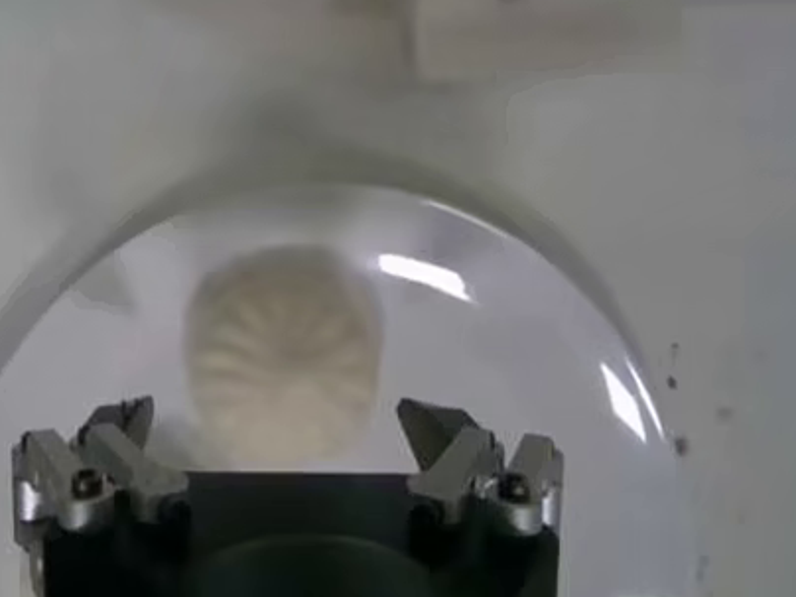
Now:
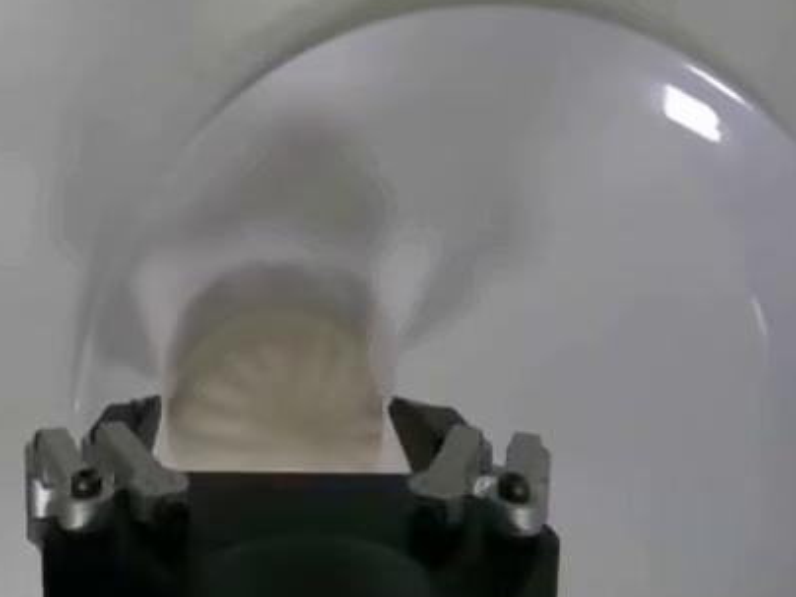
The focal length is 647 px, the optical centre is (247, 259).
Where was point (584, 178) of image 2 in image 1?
[404, 320]
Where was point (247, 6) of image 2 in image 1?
[93, 181]
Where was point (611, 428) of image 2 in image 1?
hidden
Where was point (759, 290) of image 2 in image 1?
[565, 409]
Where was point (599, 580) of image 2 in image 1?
out of view
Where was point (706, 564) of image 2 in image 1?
out of view
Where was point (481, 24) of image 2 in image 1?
[297, 195]
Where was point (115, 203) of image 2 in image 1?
out of view
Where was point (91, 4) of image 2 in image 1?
out of view
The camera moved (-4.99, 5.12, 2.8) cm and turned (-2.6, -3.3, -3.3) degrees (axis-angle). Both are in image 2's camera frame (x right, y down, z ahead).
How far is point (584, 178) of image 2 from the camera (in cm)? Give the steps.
Match in image 1: (404, 320)
Lens distortion: small
Without the rotation = (404, 320) rotated by (2.6, 3.3, 3.3) degrees = (440, 301)
Parallax in x = 440 - 584 = -144 px
Pixels from centre = 440 - 247 = 193 px
Depth = (focal length * move right - pixels from centre * move ahead) / parallax = (647 * (-4.99) - 193 * 2.8) / (-144) = (-3228.53 - 540.4) / (-144) = -3768.93 / (-144) = 26.2 cm
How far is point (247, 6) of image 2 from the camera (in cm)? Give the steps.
Match in image 1: (93, 181)
Lens distortion: small
Without the rotation = (93, 181) rotated by (2.6, 3.3, 3.3) degrees = (137, 144)
Parallax in y = 144 - 6 = 138 px
Pixels from centre = 144 - 259 = -115 px
Depth = (focal length * move down - pixels from centre * move ahead) / parallax = (647 * 5.12 - (-115) * 2.8) / 138 = (3312.64 - (-322)) / 138 = 3634.64 / 138 = 26.3 cm
